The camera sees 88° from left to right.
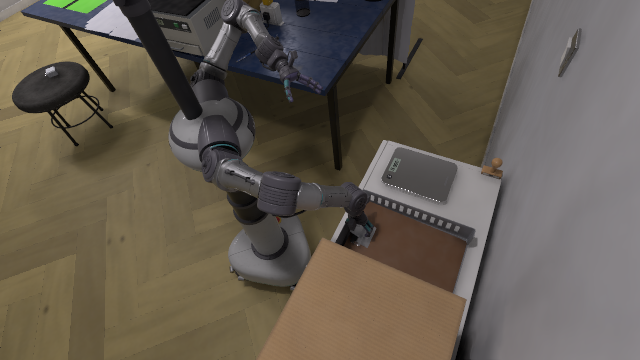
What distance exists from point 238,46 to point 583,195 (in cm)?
172.7

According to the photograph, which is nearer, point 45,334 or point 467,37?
point 45,334

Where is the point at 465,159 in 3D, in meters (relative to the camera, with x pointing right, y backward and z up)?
(0.934, -2.129, 0.132)

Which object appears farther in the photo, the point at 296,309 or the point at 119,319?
the point at 119,319

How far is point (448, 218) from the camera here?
1.032 m

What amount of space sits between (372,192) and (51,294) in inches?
77.98

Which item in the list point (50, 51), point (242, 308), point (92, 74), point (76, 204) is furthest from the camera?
point (50, 51)

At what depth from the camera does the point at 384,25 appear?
8.052 ft

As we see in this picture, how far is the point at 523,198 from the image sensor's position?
78.4 centimetres

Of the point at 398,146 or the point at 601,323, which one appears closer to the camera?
the point at 601,323

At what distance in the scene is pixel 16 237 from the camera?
83.89 inches

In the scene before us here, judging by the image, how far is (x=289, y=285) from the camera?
1.610 m

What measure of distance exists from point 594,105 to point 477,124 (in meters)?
1.876

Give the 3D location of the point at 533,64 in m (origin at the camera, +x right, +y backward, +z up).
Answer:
(0.941, -1.462, 0.509)

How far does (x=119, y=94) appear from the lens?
2.896 meters

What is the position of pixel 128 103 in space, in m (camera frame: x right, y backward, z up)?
(-1.623, -2.811, 0.648)

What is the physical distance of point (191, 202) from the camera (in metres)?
2.151

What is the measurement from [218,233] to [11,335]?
3.849ft

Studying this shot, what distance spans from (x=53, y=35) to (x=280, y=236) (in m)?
3.900

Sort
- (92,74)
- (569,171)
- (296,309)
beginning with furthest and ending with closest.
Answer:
1. (92,74)
2. (296,309)
3. (569,171)

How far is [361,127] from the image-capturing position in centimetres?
238.1

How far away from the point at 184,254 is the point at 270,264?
0.667 metres

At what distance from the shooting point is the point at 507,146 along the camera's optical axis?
1345 millimetres
